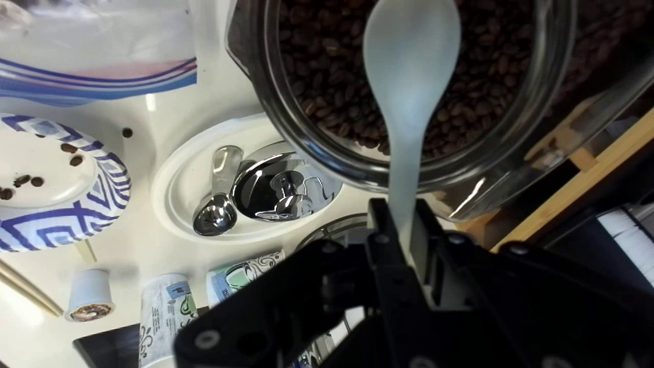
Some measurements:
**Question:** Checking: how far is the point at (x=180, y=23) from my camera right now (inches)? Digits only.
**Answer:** 10

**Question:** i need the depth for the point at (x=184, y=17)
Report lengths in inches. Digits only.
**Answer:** 10

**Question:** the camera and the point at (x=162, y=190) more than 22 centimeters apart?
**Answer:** Yep.

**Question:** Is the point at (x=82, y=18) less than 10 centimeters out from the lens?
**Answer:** Nope.

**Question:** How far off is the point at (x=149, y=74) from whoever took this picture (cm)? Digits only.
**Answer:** 21

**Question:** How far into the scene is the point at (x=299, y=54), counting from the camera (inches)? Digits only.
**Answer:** 8

